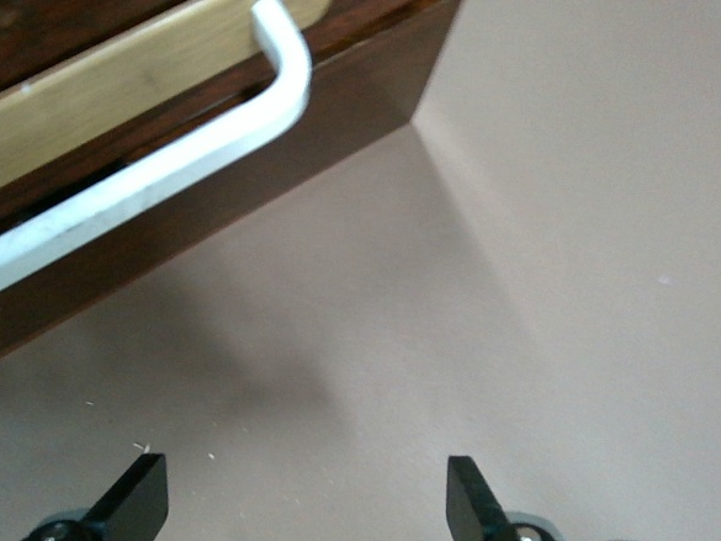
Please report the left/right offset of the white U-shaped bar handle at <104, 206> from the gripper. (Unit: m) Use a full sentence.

Lining my fingers up with the white U-shaped bar handle at <104, 206> takes a sideways move of 0.052 m left.

